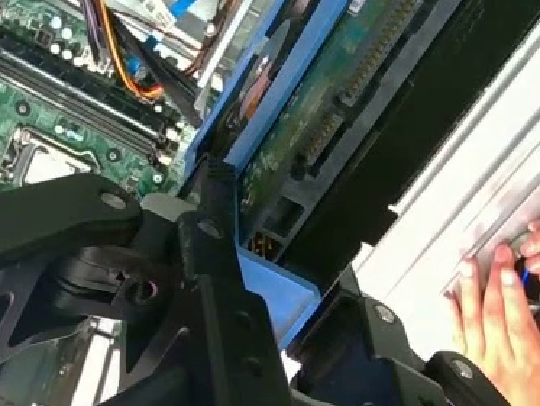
**Is the disk at (346, 77) less than 9 inches away from where the picture was taken? Write 1 for yes and 0 for no.**
1

**Let me know the depth of the spot at (503, 386). (in inches) Number only.**
21.1

**What's the camera depth reading for the spot at (510, 299) (inches)? Number only.**
19.6

**Compute the depth of the spot at (123, 28) in camera coordinates. (in inches) Number only.**
14.3

**For this image, determine the depth of the spot at (115, 226). (in inches) Number only.**
4.3

**How far apart, point to point, are the spot at (115, 226) and the spot at (510, 299) (inches)? Number only.**
18.1

**depth check: the spot at (193, 219) beyond the spot at (19, 90)? Write 1 for yes and 0 for no.**
0

**I'd like the distance from the camera to the spot at (131, 344). (in inches) Number only.**
4.3

